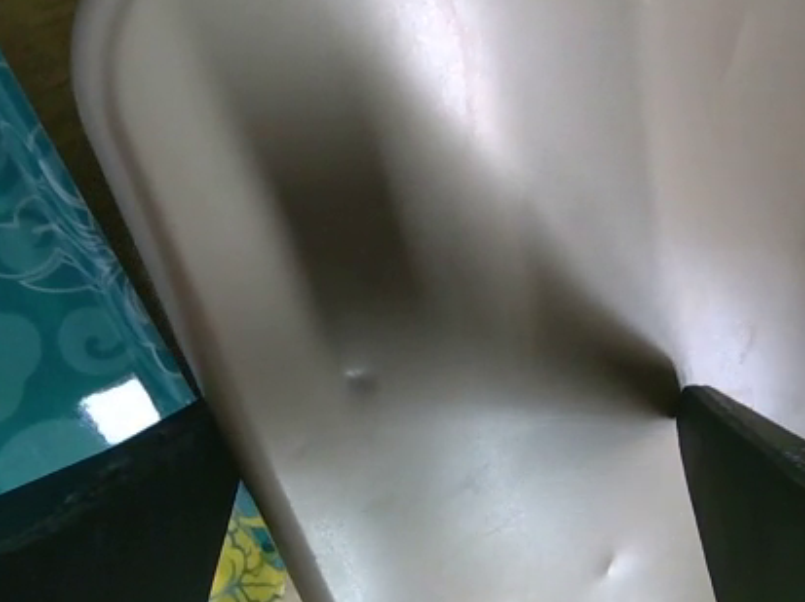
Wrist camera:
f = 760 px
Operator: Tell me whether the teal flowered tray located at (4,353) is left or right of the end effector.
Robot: left
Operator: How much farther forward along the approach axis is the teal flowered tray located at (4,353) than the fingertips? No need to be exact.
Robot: 1 cm
